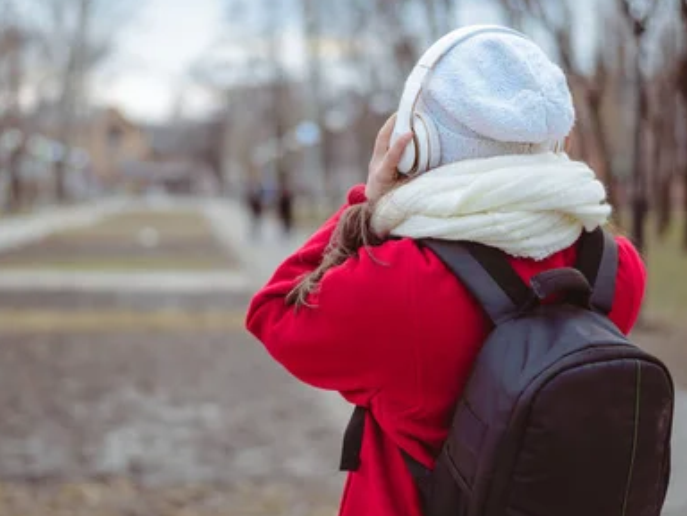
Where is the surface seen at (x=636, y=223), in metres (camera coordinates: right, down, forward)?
(3.57, -0.43, 15.62)

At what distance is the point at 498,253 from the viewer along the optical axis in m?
2.01

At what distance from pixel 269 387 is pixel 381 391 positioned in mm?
8075

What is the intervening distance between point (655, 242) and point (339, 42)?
52.9 feet

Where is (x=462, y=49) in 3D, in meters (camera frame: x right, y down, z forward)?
(0.19, -0.34, 2.07)

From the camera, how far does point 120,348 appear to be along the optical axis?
12159 millimetres

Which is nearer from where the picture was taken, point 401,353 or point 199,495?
point 401,353

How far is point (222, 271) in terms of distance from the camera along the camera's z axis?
23494mm

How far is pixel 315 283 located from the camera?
201cm

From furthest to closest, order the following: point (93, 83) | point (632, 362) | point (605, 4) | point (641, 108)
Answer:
point (93, 83)
point (605, 4)
point (641, 108)
point (632, 362)

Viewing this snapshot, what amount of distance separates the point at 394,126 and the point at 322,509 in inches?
172

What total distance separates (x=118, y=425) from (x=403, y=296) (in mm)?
6586

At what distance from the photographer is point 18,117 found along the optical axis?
7116 centimetres

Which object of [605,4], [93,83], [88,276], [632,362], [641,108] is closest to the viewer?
[632,362]

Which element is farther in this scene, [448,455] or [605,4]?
[605,4]

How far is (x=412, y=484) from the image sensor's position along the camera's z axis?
208 centimetres

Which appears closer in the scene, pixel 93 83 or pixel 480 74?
pixel 480 74

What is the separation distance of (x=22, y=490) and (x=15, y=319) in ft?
27.4

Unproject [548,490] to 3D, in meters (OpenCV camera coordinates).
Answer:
(0.31, 0.35, 1.91)

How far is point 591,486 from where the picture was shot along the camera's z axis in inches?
76.5

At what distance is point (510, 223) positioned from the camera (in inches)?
77.9

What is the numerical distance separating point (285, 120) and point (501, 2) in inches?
1639

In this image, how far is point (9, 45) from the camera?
188ft
